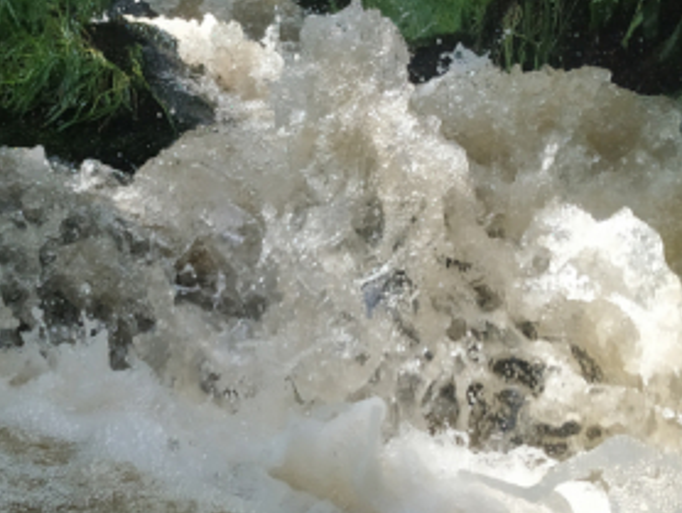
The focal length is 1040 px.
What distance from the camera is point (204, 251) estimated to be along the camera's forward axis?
9.52ft

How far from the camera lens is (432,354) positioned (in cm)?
262

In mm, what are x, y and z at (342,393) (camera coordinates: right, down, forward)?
(-2, 324, 2476)

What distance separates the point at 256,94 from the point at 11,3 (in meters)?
1.18

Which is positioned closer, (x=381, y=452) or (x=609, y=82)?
(x=381, y=452)

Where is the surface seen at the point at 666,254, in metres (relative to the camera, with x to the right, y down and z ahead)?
(0.82, -0.01, 2.82)

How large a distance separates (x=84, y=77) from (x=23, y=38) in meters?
0.28

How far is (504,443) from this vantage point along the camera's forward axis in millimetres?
2491

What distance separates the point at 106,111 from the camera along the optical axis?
336 cm

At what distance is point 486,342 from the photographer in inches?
105

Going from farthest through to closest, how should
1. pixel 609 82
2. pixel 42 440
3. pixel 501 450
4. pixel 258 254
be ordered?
pixel 609 82
pixel 258 254
pixel 501 450
pixel 42 440

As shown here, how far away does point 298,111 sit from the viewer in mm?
3187

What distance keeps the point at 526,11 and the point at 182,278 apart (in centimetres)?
196

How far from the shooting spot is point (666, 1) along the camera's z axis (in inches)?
150

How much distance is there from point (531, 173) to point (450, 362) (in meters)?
0.76

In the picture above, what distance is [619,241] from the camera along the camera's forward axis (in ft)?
9.04

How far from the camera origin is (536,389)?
2.59 metres

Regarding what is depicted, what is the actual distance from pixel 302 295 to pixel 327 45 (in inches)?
36.3

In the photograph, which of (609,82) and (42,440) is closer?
(42,440)

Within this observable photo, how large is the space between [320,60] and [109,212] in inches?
32.6

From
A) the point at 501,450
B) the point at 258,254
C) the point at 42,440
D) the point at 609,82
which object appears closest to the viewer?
the point at 42,440

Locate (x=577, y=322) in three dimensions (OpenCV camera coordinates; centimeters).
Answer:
(57, 16, 267)

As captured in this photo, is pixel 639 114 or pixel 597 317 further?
pixel 639 114
